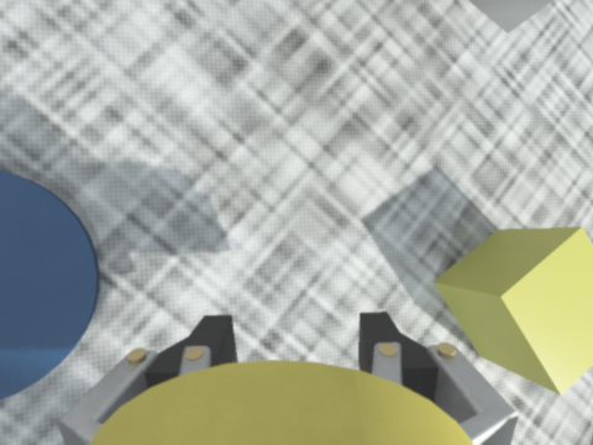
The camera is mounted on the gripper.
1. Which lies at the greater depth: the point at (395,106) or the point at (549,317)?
The point at (395,106)
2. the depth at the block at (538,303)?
Around 14.0 centimeters
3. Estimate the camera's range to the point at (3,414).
Around 15.0 centimeters
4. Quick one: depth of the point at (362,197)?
Around 18.0 centimeters
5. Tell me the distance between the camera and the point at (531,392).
Around 19.3 centimeters
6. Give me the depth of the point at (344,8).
Around 18.2 centimeters
